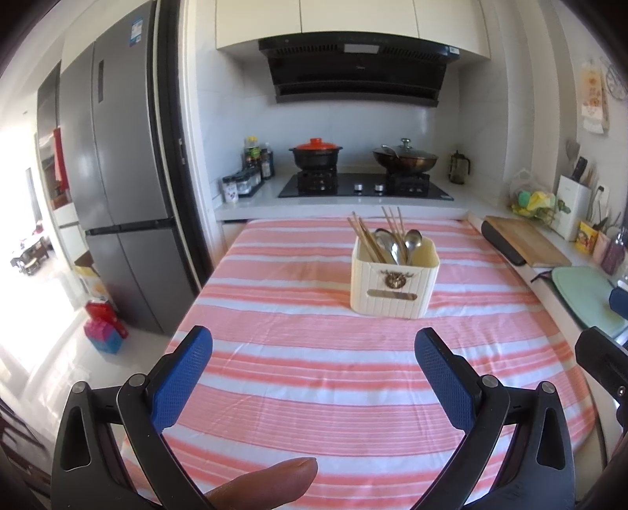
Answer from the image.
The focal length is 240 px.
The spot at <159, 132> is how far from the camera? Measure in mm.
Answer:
670
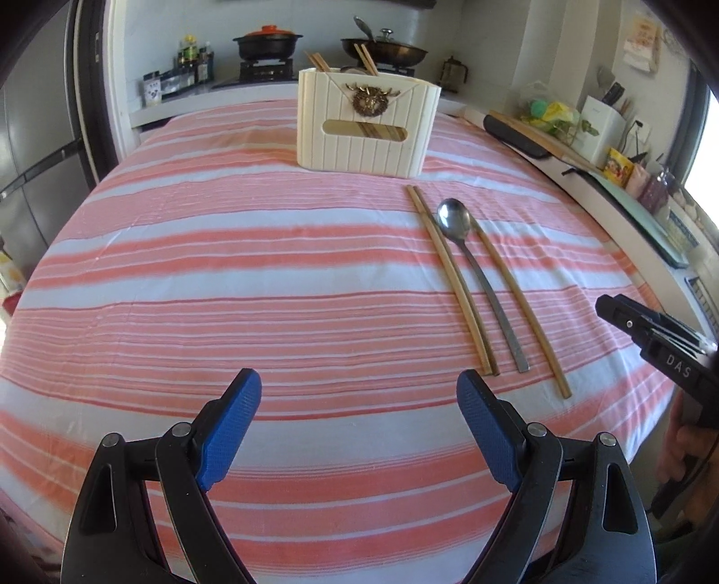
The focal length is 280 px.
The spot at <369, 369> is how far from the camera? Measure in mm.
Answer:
152
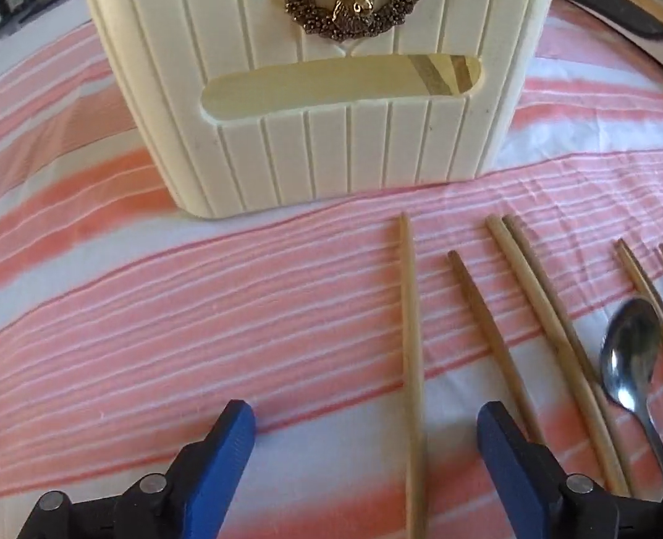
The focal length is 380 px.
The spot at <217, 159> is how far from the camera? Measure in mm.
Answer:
132
